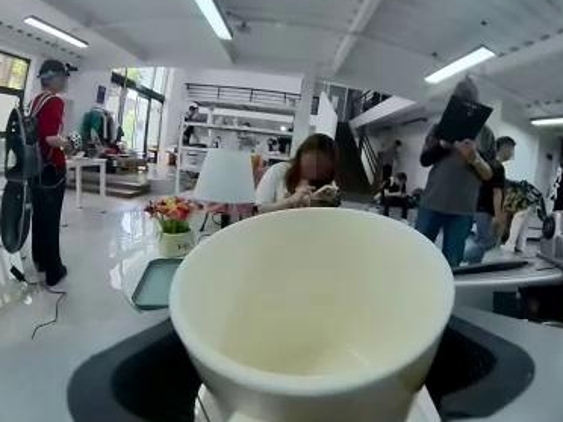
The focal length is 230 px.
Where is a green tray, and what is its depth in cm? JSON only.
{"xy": [150, 294], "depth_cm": 45.9}
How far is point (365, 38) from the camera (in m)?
2.62
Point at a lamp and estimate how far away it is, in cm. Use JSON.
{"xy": [224, 182], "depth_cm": 67.8}
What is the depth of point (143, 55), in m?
3.33
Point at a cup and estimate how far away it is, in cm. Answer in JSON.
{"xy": [312, 316], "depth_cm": 9.7}
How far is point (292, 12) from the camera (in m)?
2.41
